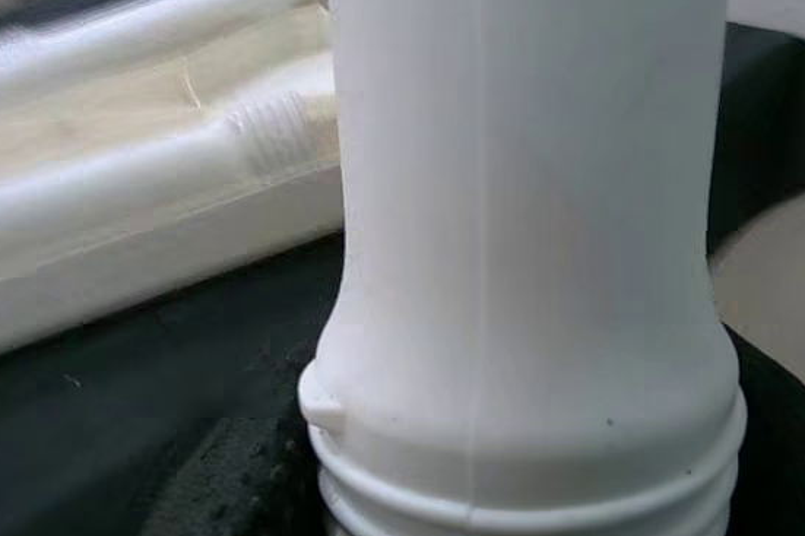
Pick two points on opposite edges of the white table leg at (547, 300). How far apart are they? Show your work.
True size ≈ 4.1 cm
Edges: (336, 300), (712, 300)
Apparent size = 712 - 336 = 376 px
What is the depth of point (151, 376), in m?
0.222
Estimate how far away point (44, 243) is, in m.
0.236
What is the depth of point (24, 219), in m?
0.234
